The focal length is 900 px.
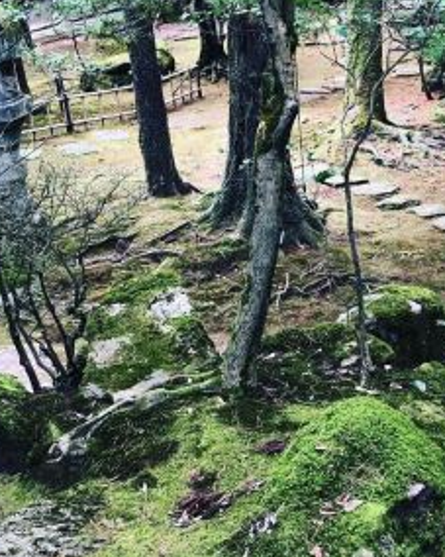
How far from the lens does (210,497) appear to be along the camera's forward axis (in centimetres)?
493

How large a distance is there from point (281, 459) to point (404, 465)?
0.59 metres

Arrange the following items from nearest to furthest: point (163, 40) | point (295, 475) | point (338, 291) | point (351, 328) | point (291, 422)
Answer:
1. point (295, 475)
2. point (291, 422)
3. point (351, 328)
4. point (338, 291)
5. point (163, 40)

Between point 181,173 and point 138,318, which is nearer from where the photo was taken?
point 138,318

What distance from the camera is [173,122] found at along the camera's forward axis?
19.6 meters

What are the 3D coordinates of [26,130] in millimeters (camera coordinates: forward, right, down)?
(19756, -4151, -3123)

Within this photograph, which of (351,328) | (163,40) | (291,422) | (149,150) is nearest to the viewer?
(291,422)

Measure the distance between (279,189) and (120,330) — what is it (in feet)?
7.49

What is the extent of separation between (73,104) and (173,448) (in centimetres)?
1733

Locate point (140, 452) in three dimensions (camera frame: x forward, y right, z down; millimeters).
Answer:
(5764, -526, 1113)

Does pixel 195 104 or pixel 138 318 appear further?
pixel 195 104

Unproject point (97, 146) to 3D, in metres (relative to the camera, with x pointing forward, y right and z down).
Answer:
(18.69, -2.52, -2.66)

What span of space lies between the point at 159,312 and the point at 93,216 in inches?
70.5

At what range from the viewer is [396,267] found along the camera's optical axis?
10.7m

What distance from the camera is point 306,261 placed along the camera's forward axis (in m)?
10.7

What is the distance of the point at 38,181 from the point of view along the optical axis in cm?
1483

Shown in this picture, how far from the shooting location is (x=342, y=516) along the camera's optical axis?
3.51 metres

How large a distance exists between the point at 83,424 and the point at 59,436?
33cm

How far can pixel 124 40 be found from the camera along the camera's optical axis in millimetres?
11621

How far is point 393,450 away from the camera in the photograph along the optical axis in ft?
12.7

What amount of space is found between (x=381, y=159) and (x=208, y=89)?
8.42 meters

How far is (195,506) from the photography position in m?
4.91

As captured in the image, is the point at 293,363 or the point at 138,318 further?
the point at 138,318
